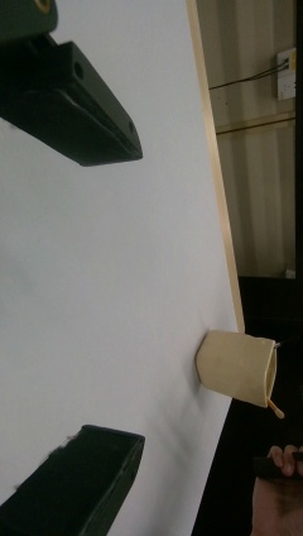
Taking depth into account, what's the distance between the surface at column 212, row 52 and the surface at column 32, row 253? ~1441 mm
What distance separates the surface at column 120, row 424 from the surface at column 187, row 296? ~188 mm
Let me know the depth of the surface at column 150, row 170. ~301 mm
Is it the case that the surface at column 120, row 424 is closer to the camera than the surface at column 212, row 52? Yes
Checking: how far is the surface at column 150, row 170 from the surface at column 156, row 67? ~111 mm
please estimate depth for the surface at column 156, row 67 ~295 mm
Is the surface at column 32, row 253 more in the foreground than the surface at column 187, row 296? Yes
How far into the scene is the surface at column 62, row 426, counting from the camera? ~225 mm
